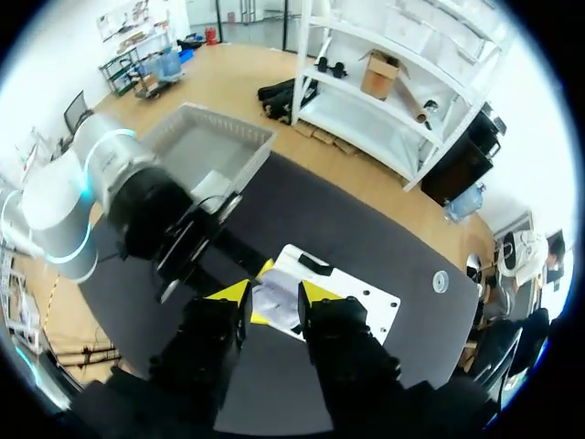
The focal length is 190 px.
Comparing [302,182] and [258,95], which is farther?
[258,95]

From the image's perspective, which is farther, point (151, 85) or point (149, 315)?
point (151, 85)

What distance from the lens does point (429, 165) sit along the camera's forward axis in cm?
105.6

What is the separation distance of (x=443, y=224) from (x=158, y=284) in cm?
191.3

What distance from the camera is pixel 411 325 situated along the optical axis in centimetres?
32.2

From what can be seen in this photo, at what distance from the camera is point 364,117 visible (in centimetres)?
147.9

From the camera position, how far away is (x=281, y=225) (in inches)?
16.25

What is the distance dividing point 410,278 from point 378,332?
153mm

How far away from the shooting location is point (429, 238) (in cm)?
118.9

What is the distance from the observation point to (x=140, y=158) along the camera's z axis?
148 millimetres

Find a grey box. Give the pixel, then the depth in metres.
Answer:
(219, 150), 0.491 metres

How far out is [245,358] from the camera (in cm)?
29.2

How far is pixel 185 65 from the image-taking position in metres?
2.225

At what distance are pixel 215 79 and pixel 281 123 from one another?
4.271 feet

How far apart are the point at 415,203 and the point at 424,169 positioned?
12.66 inches

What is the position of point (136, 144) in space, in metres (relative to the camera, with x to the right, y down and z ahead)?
(-0.161, -0.076, 0.161)

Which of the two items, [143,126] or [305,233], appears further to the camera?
[143,126]

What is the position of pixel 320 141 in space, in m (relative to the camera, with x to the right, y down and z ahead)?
(0.324, -0.598, 1.506)
